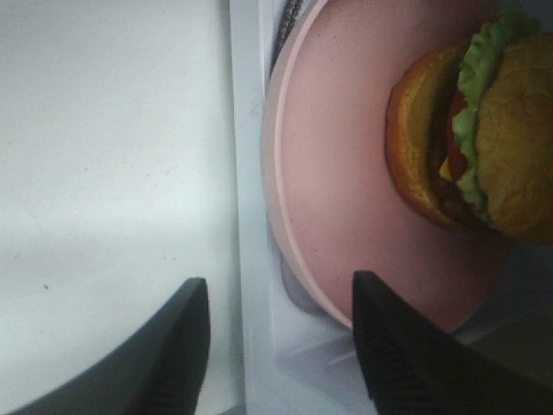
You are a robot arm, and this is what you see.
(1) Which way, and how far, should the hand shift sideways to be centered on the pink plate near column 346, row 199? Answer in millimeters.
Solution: right by 39 mm
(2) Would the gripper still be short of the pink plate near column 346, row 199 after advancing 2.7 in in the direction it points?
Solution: yep
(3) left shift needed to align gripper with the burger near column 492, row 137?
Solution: nope
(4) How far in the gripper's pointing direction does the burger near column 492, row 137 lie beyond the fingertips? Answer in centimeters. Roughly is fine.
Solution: 8 cm
